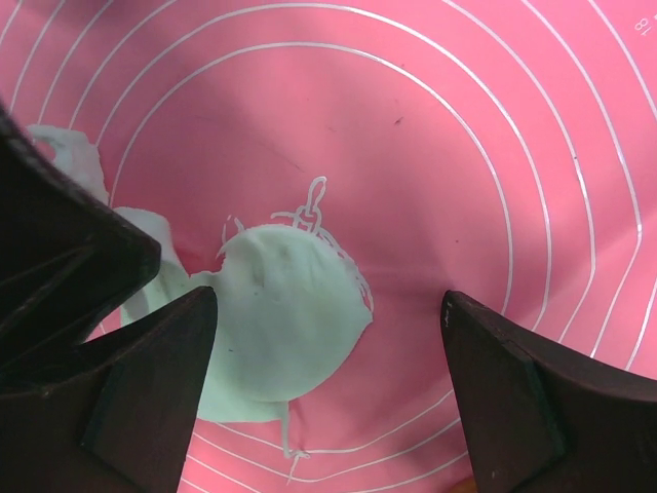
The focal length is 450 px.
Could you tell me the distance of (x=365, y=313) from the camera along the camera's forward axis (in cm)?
15.5

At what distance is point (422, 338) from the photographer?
0.507 feet

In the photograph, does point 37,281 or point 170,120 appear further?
point 170,120

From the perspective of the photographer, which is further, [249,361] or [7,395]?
[249,361]

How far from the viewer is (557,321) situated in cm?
14.5

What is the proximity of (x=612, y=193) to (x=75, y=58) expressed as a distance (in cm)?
18.5

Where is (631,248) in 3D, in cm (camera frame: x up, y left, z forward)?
(0.0, -9.4, 13.5)

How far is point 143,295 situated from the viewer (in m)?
0.17

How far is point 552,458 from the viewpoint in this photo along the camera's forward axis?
74mm

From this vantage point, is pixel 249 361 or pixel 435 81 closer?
pixel 435 81

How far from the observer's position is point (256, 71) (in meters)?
0.15

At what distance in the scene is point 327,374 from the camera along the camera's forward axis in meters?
0.16

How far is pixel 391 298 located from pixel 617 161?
82 mm

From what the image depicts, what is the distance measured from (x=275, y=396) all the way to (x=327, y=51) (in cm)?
12.1

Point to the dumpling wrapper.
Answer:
[285,329]

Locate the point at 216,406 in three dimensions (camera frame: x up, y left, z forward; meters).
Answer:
(-0.061, 0.043, 0.171)

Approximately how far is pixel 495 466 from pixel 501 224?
73mm

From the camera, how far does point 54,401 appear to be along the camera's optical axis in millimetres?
64
